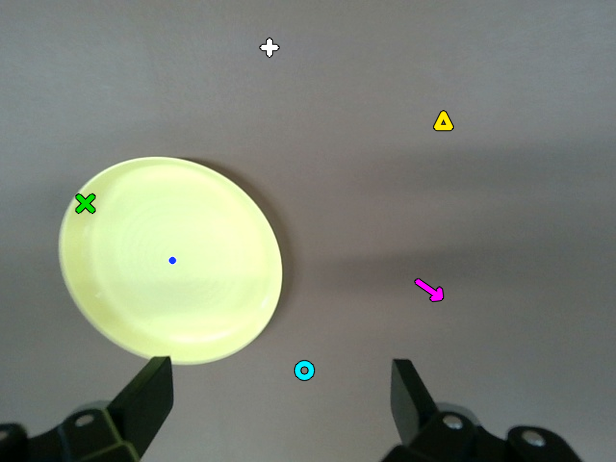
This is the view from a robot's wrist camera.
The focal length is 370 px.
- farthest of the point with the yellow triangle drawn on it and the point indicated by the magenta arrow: point indicated by the magenta arrow
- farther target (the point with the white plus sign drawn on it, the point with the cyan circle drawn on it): point with the cyan circle drawn on it
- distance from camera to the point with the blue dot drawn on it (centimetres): 31.4
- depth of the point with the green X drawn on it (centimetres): 29.5
